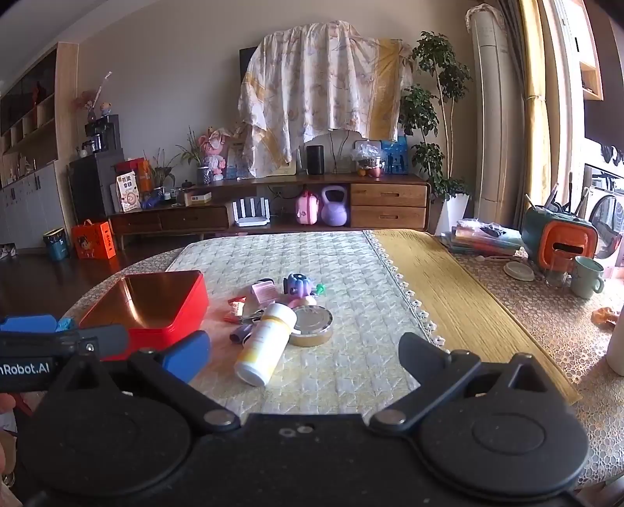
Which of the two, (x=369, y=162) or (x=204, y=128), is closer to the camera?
(x=369, y=162)

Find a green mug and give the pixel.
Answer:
[587, 276]

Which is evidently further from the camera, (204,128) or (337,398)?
(204,128)

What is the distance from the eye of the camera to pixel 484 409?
5.3 centimetres

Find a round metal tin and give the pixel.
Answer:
(312, 322)

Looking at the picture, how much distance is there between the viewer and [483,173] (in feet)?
5.264

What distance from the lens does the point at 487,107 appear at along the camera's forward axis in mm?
1385

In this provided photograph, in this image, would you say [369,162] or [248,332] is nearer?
[248,332]

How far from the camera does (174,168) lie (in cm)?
214.9

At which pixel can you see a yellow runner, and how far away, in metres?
[448,296], 0.488 metres

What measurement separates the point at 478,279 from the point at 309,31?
1.949 meters

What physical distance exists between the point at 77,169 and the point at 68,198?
0.427 metres

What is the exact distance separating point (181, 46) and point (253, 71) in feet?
2.519

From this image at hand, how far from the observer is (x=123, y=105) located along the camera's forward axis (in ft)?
6.340

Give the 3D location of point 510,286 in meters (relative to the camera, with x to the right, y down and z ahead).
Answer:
(0.431, 0.043, 0.502)

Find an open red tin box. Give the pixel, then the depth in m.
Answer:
(155, 312), 0.478 m

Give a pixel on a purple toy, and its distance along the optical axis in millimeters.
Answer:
[298, 286], 478 millimeters

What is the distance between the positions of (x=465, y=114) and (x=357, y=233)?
1.531 metres

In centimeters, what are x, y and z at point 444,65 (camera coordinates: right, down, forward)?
(90.2, -130.7, 139.7)

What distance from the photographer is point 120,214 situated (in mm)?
2019

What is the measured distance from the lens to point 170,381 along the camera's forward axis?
68 mm

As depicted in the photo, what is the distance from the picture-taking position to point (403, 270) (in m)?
0.592
